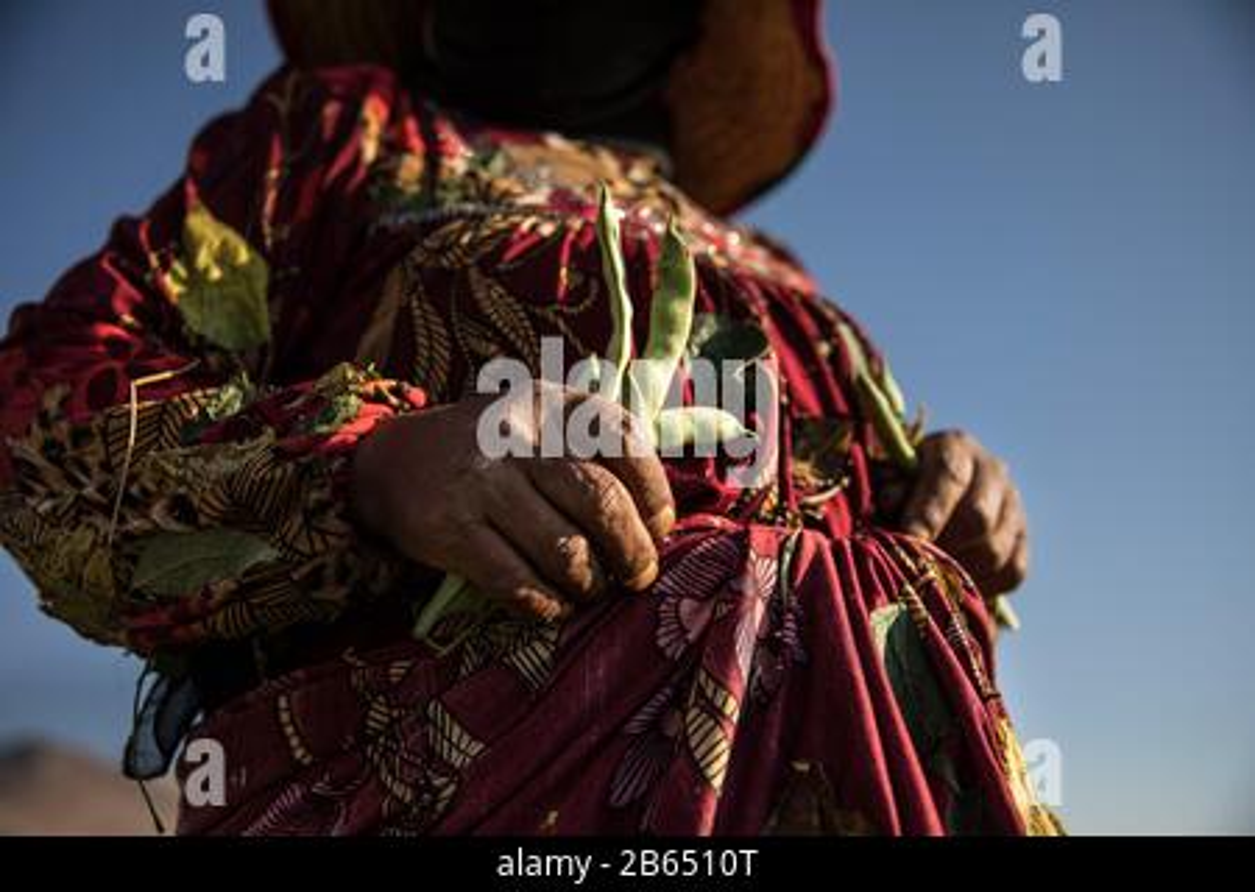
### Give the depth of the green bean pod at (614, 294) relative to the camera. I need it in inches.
28.1

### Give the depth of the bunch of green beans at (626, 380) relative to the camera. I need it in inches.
28.2

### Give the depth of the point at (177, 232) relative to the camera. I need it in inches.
32.8

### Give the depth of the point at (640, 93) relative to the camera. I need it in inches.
41.8

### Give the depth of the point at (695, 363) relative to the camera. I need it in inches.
31.2

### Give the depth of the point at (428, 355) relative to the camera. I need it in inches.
31.4

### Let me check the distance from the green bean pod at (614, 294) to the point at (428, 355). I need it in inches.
4.4

